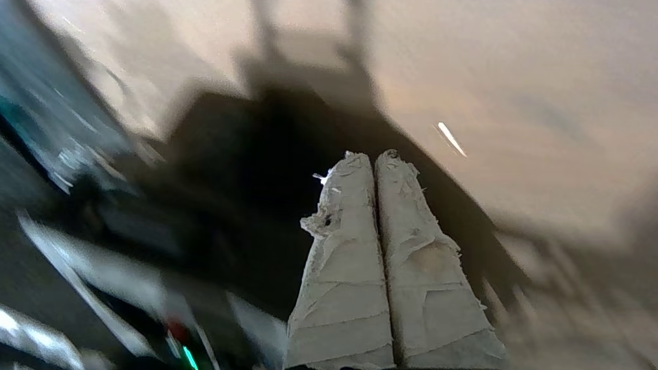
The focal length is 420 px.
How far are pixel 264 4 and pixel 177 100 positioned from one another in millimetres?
235

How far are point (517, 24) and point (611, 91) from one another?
0.101 meters

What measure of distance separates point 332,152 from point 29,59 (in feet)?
1.564

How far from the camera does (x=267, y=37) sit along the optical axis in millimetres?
458

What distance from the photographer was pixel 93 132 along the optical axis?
2.348ft

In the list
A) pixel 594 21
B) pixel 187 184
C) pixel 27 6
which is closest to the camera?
pixel 594 21

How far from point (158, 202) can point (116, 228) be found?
4.2 cm

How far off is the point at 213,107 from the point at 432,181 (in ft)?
1.013

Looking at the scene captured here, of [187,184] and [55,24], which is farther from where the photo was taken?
[55,24]

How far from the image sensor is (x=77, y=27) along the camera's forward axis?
0.574m

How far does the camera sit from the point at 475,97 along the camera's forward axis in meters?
0.408

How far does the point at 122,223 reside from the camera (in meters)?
0.379

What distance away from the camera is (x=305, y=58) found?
45.6cm

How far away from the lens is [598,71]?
34.5 centimetres

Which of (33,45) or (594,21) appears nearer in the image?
(594,21)

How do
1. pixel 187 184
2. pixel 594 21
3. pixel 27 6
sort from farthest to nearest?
pixel 27 6 → pixel 187 184 → pixel 594 21

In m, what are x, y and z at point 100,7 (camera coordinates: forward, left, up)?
(0.528, 0.285, 0.221)

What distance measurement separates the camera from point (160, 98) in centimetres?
61.2

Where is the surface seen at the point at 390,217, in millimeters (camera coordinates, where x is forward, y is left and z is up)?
(111, -16, -9)

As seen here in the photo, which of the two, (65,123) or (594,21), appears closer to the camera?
(594,21)

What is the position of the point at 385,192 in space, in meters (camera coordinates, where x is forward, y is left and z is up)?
(0.120, -0.016, -0.002)

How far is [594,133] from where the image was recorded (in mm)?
385

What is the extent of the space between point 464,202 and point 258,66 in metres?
0.297
